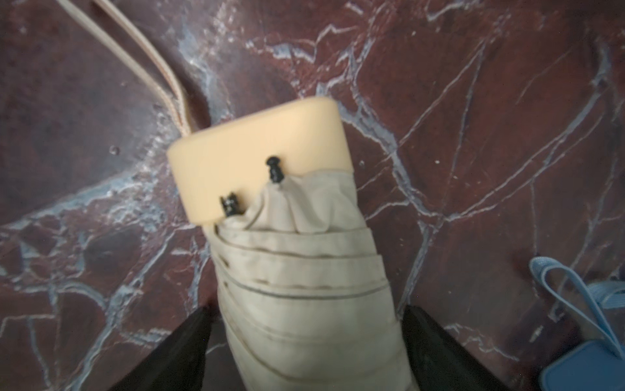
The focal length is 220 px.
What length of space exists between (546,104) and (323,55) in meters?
0.109

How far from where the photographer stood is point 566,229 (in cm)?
12.0

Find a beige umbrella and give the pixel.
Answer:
(304, 287)

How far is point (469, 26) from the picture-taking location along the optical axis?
9.1 centimetres

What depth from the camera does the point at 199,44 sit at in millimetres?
78

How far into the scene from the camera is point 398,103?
9.3 centimetres

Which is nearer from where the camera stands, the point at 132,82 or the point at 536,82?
the point at 132,82

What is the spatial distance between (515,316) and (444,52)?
14.2 cm

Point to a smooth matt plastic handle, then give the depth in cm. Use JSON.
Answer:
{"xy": [257, 149], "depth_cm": 6.8}

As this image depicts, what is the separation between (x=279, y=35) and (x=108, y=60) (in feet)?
0.195

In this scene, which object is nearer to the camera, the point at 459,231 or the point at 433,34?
the point at 433,34

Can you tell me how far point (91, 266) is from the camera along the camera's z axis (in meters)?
0.087

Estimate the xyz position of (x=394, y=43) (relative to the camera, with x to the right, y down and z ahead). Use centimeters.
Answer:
(3.5, -5.6, 8.8)

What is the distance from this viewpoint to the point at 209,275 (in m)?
0.095

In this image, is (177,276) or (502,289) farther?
(502,289)

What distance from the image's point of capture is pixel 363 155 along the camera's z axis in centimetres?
9.5

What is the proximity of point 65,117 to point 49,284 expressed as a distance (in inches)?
2.42

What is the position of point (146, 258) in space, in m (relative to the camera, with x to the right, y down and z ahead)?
(-0.066, 0.025, 0.090)

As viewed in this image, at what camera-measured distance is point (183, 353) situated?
0.075 m
